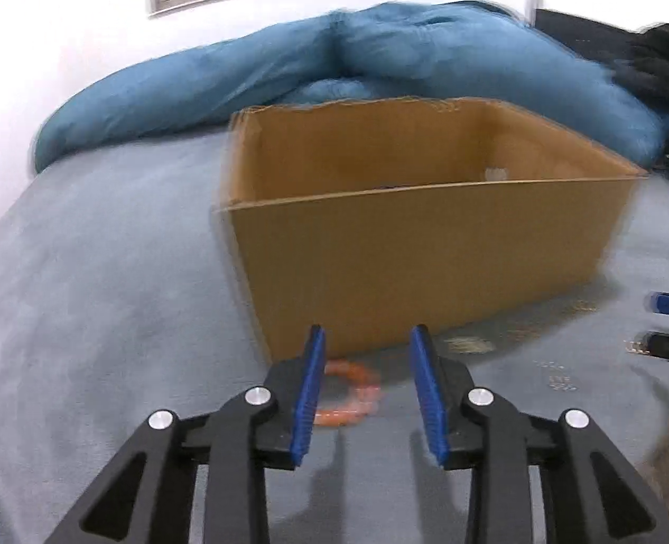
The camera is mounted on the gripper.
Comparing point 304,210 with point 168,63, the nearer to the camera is point 304,210.
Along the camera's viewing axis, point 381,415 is 16.4 centimeters out.
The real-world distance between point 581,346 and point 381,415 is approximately 15.5 centimeters.
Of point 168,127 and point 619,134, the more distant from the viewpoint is point 168,127.
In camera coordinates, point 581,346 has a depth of 18.2 centimeters.
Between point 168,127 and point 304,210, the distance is 66.5 centimeters.
